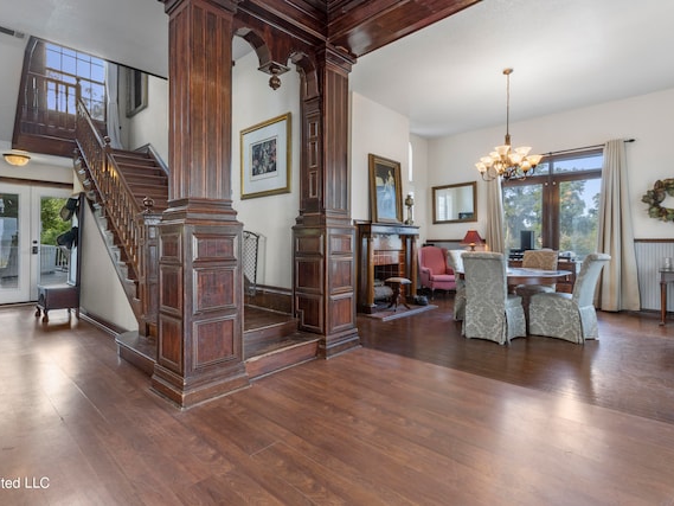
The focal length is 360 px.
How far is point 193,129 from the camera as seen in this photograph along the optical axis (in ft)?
7.99

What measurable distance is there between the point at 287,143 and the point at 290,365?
8.41ft

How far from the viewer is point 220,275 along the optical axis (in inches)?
99.8

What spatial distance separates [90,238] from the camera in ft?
17.5

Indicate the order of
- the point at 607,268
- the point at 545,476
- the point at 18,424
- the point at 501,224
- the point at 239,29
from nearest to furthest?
the point at 545,476
the point at 18,424
the point at 239,29
the point at 607,268
the point at 501,224

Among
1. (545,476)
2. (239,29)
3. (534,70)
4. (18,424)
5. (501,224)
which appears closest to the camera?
(545,476)

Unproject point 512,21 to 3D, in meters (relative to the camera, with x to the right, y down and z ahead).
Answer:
(1.76, -2.33, 3.67)

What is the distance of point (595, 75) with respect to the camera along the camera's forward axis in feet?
16.0

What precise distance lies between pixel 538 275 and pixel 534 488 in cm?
282

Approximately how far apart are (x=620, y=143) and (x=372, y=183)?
389 cm

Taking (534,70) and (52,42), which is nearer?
(52,42)

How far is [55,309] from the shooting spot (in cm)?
523

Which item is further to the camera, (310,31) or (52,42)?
(52,42)

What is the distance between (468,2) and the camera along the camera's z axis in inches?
109

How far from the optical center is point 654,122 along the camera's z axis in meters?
5.53

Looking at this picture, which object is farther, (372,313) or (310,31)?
(372,313)

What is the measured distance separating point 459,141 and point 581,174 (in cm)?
231

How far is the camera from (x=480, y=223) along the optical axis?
7.26 metres

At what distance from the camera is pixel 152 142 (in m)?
6.36

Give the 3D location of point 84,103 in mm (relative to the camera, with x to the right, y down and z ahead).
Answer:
(-4404, -2601, 6062)

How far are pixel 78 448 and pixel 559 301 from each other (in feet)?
14.5

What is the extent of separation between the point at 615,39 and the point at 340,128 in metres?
3.22

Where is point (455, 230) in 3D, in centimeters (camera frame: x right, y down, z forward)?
(249, -48, 764)
